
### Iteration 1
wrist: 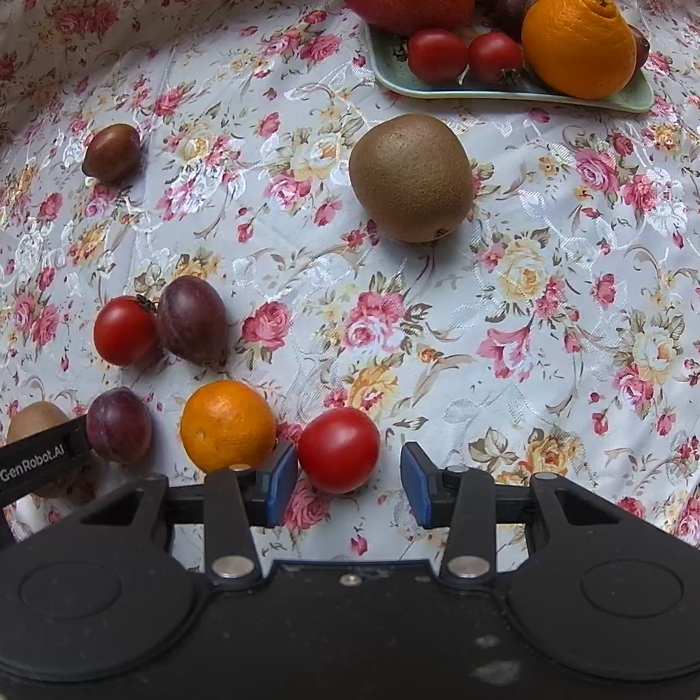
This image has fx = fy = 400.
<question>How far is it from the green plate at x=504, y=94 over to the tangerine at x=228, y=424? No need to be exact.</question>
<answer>21 cm.</answer>

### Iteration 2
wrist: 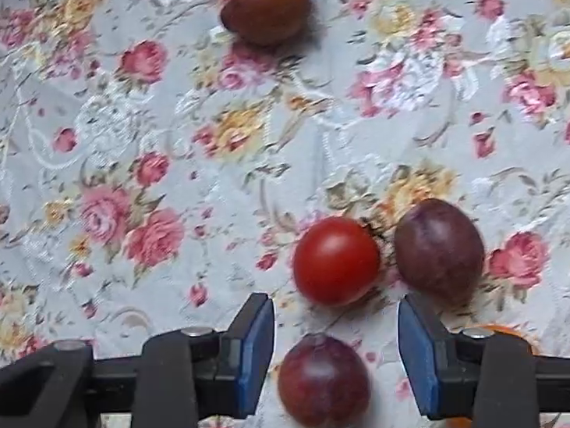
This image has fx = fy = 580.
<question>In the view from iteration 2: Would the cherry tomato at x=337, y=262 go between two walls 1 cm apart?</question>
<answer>No.</answer>
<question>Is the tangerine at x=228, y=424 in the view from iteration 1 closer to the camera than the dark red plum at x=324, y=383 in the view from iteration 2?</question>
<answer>Yes.</answer>
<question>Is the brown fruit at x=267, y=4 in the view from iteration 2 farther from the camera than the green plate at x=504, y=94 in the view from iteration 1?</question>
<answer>Yes.</answer>
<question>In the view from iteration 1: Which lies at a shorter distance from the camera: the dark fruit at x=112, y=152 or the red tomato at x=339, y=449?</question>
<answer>The red tomato.</answer>
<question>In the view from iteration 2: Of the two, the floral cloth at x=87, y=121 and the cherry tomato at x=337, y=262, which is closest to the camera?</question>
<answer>The cherry tomato.</answer>
